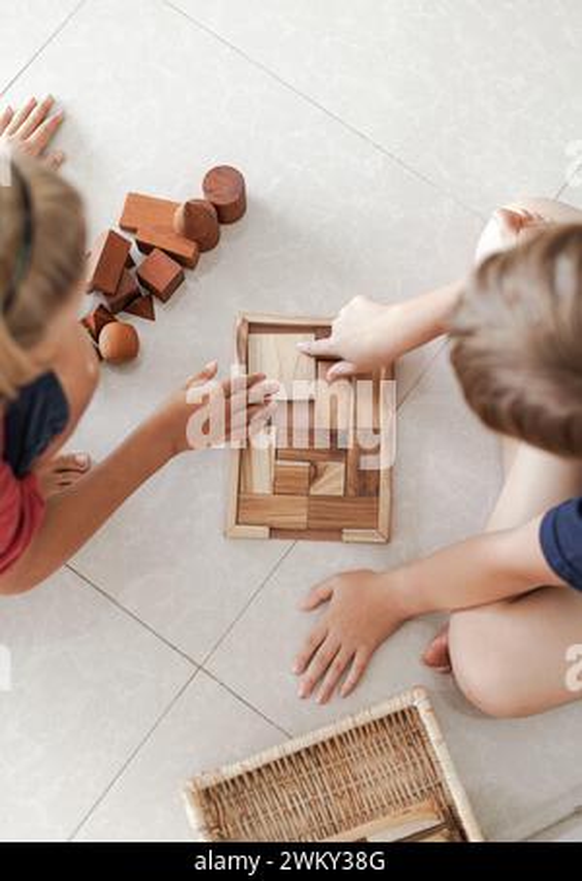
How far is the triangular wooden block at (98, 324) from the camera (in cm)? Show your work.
Edge pixels: (109, 310), (89, 334)
Real span ≈ 3.8 cm
Span in pixels = sqrt((109 - 89)^2 + (334 - 310)^2) = 31 px
Focal length ≈ 1000 px
Depth = focal length * real span / span in pixels = 1000 * 3.8 / 31 = 122.6 cm
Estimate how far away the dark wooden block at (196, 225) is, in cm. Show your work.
Edge pixels: (200, 198), (201, 253)
Real span ≈ 6.5 cm
Span in pixels = sqrt((201 - 200)^2 + (253 - 198)^2) = 55 px
Depth = focal length * real span / span in pixels = 1000 * 6.5 / 55 = 118.2 cm
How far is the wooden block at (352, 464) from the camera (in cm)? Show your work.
Edge pixels: (353, 440), (353, 497)
Real span ≈ 6.6 cm
Span in pixels = 497 - 440 = 57 px
Depth = focal length * real span / span in pixels = 1000 * 6.6 / 57 = 115.8 cm
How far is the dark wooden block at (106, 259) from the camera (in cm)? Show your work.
Edge pixels: (115, 231), (101, 295)
Real span ≈ 7.7 cm
Span in pixels = sqrt((115 - 101)^2 + (295 - 231)^2) = 66 px
Depth = focal length * real span / span in pixels = 1000 * 7.7 / 66 = 116.7 cm
